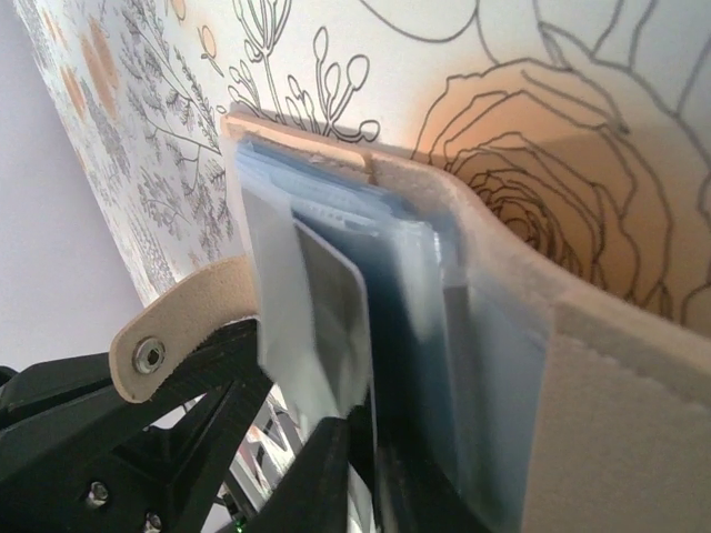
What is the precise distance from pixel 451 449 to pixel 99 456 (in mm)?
112

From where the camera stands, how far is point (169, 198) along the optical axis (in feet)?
0.702

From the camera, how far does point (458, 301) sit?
0.062 m

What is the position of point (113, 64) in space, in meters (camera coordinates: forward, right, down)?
(0.203, -0.103, -0.086)

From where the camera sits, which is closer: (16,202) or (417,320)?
(417,320)

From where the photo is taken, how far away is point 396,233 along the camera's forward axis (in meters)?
0.069

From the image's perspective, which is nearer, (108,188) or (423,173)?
(423,173)

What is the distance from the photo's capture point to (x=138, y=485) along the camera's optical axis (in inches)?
5.71

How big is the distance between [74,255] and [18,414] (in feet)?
1.699

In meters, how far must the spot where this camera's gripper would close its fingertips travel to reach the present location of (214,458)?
0.078

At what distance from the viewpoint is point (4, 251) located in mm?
550

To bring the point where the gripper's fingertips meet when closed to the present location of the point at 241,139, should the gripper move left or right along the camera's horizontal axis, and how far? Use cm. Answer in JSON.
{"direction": "left", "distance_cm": 3.0}

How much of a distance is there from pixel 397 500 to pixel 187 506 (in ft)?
0.363

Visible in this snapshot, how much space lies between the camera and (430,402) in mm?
74

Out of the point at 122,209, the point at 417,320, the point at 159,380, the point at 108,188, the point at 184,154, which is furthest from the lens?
the point at 108,188

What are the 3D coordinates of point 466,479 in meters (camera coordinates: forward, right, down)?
(0.071, 0.017, 0.032)

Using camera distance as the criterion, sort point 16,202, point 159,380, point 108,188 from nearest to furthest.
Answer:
point 159,380
point 108,188
point 16,202

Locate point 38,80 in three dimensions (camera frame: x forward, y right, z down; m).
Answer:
(0.539, -0.358, -0.210)

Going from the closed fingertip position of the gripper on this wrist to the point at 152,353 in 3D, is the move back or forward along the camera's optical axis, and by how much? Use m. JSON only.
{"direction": "forward", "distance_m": 0.023}

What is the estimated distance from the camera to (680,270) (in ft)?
0.139

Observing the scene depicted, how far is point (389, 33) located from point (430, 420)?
0.186 ft

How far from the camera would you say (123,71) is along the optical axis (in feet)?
0.631

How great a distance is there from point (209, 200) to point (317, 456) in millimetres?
112

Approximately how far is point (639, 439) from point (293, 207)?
2.86 inches

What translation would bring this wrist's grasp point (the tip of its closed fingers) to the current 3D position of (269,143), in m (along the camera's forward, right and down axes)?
(0.008, -0.022, -0.061)

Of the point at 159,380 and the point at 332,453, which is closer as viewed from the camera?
the point at 332,453

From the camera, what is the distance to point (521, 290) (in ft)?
0.167
